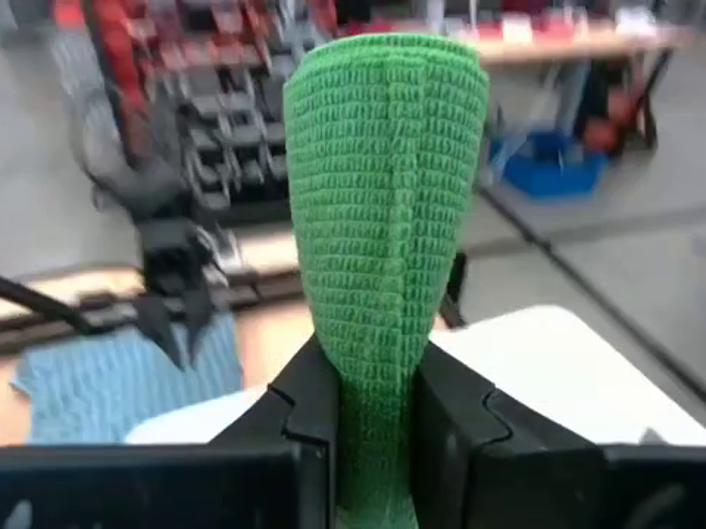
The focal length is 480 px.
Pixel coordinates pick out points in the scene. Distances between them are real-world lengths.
Query: Give me the direct distance from pixel x=116, y=106 to pixel x=187, y=321.
Result: 6.5 ft
Query: How much distance lies between pixel x=269, y=43 and pixel x=511, y=146, point to point?
Result: 4.2 ft
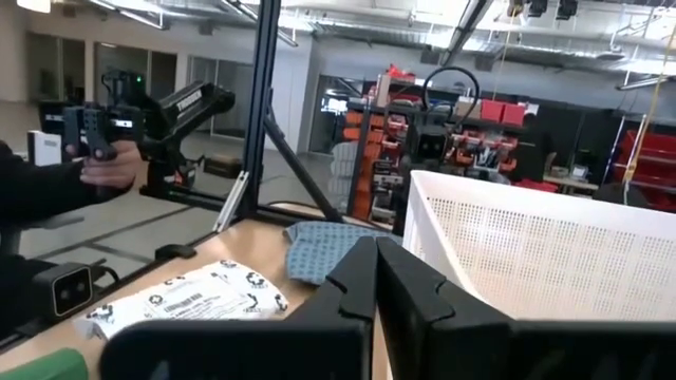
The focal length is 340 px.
Query: Give me the direct distance from pixel x=244, y=297 to pixel x=569, y=30.
Result: 14.2 ft
Query: How much distance lies between pixel x=656, y=153 and pixel x=239, y=216, point to point?
Result: 13.4 ft
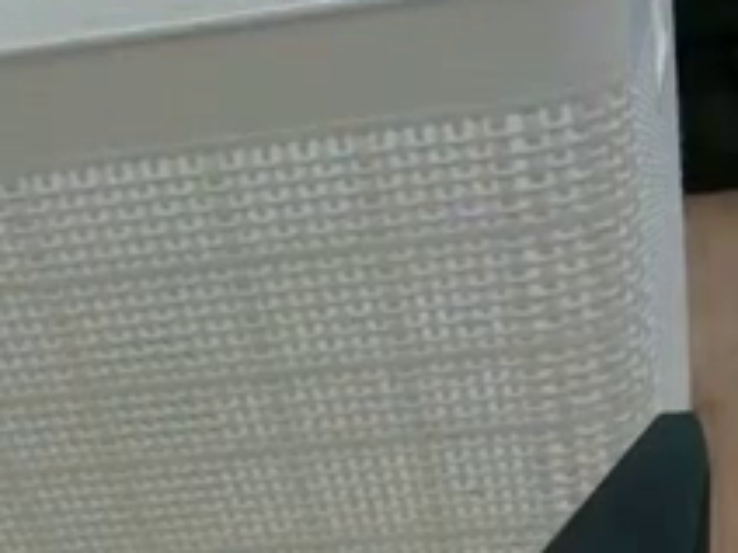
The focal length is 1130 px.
Query: Give me the direct distance from pixel x=628, y=252 to pixel x=328, y=506.
Result: 0.3 ft
Query: How much distance lies between pixel x=71, y=450 and pixel x=356, y=217, point to point?
Result: 0.3 ft
